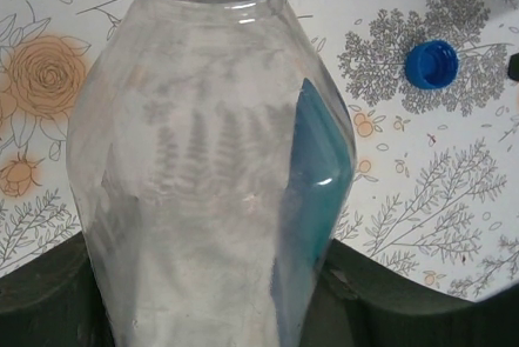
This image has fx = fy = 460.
Prompt: The bottle @ (x=210, y=158) — depth? Answer in a sentence.
Response: Its depth is about 7.7 cm.

Prompt: The blue cap @ (x=432, y=66) — depth? Answer in a sentence.
Response: Its depth is about 30.0 cm.

Prompt: the blue cap @ (x=432, y=66), width
Tell me briefly.
Response: Approximately 3.4 cm.

